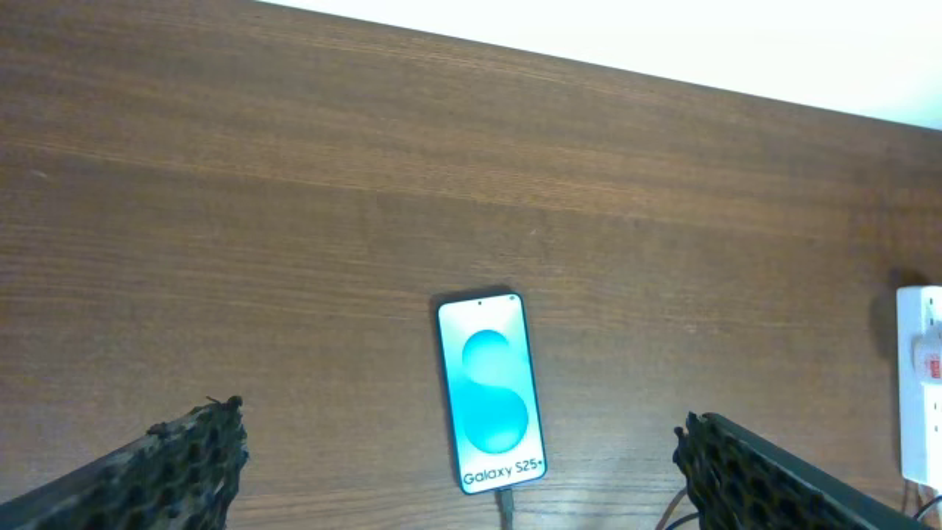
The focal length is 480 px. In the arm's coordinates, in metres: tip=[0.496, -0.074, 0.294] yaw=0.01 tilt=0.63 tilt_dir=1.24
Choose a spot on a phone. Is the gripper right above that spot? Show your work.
Phone: pixel (482, 323)
Going straight down, the gripper lands at: (378, 355)
Offset right in the picture ~ 0.083 m
Offset up in the picture ~ 0.027 m
Picture right, in the arm's axes = (cos(yaw), sin(yaw)) = (cos(0.01), sin(0.01)) = (1.000, 0.010)
Picture up, in the arm's axes = (-sin(yaw), cos(yaw)) = (-0.010, 1.000)
Move = offset right * picture right + offset up * picture up = 0.083 * (1.000, 0.010) + 0.027 * (-0.010, 1.000) = (0.083, 0.028) m
New position = tip + move = (0.496, -0.074) + (0.083, 0.028) = (0.579, -0.046) m
Length of the move = sqrt(0.083**2 + 0.028**2) = 0.088 m
Lined up (within 0.02 m)? 0.088 >= 0.02, so no
